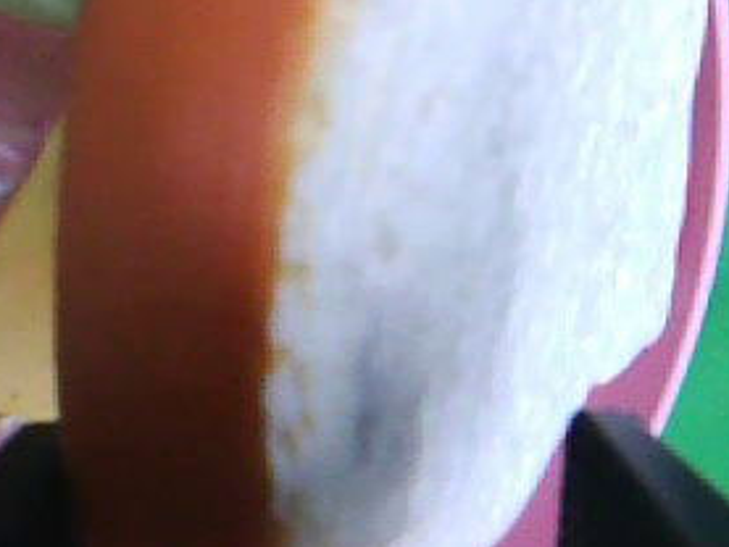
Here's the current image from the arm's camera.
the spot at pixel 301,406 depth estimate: 9.3 centimetres.
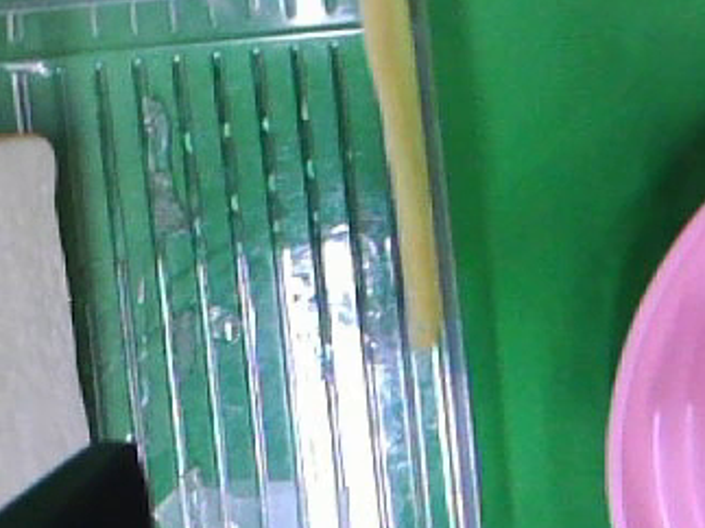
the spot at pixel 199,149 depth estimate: 30.4 centimetres.
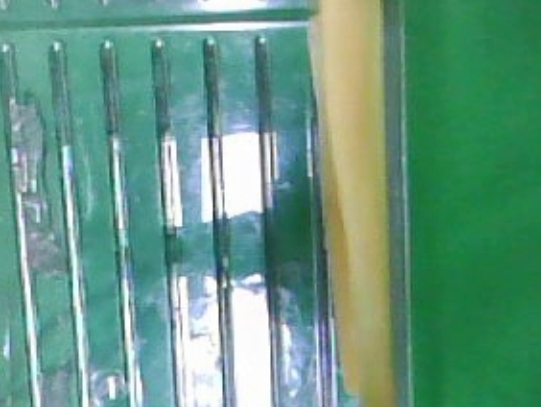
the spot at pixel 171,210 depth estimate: 20.6 centimetres.
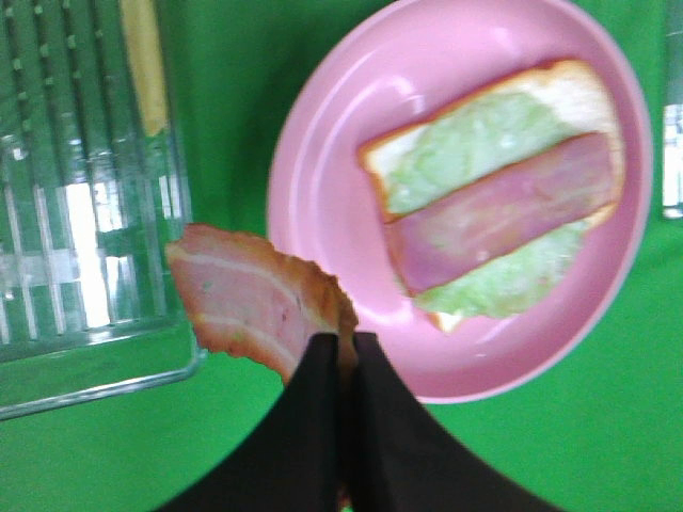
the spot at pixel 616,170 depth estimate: 28.2 centimetres.
